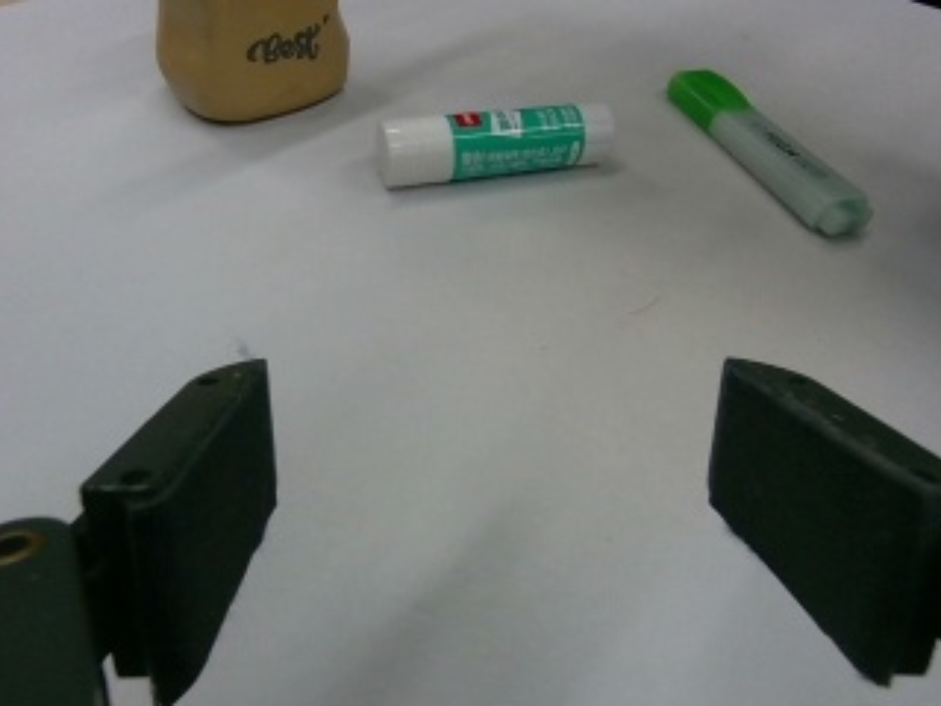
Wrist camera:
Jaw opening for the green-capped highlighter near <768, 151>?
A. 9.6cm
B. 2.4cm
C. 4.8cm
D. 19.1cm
B
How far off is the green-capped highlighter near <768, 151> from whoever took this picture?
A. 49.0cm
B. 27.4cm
B
